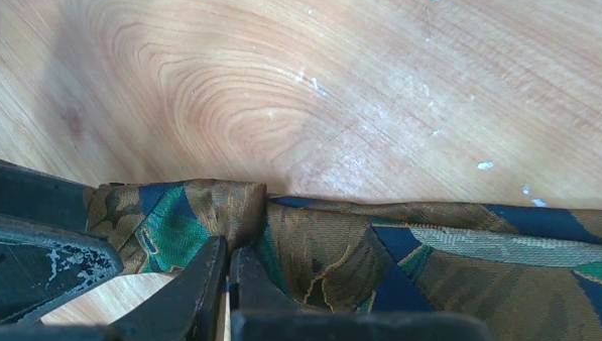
How much distance separates the camera from pixel (420, 242) (m)?
Answer: 0.117m.
I'd like the distance from the camera to pixel (515, 259). (in m)
Answer: 0.108m.
What's the z-distance of pixel (555, 5) from the camera (m)?
Answer: 0.111m.
Find the depth of pixel (316, 268). (in m)
Answer: 0.130m.
